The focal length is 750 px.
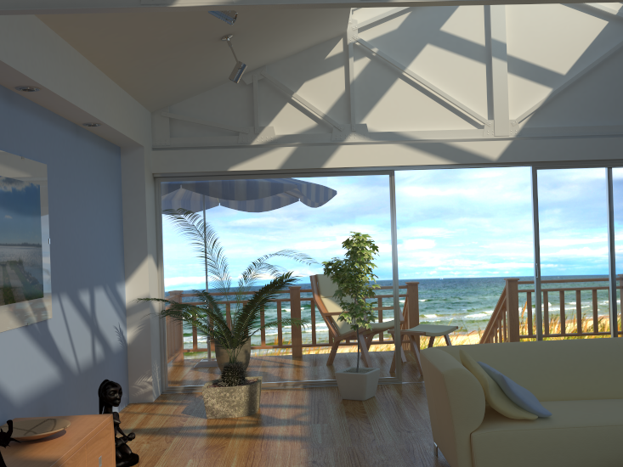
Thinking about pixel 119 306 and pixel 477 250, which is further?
pixel 477 250

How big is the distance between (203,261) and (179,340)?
76 centimetres

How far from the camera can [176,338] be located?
6.95 metres

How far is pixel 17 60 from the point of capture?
3751 mm

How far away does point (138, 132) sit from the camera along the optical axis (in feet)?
20.9

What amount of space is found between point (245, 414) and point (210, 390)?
1.10 feet

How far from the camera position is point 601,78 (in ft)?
22.9

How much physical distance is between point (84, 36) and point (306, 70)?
2.76 metres

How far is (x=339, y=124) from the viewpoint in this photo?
690 cm

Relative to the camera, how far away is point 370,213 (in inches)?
274

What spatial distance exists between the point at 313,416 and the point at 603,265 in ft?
10.4

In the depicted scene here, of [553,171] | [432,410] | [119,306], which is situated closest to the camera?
[432,410]

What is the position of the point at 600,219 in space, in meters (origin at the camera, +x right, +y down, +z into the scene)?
(2.69, -0.13, 6.92)

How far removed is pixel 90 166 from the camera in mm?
5633

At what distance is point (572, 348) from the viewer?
14.8ft

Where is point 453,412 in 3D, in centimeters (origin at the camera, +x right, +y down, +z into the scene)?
(72, 91, 380)

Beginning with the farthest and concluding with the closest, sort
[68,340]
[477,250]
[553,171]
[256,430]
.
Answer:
[477,250] → [553,171] → [256,430] → [68,340]

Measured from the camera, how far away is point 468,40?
6978 millimetres

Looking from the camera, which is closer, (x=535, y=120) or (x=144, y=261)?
(x=144, y=261)

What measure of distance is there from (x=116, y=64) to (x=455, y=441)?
3382mm

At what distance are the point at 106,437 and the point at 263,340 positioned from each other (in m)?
3.17

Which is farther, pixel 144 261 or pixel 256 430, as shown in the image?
pixel 144 261

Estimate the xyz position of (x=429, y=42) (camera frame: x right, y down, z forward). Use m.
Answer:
(1.10, -1.77, 6.97)
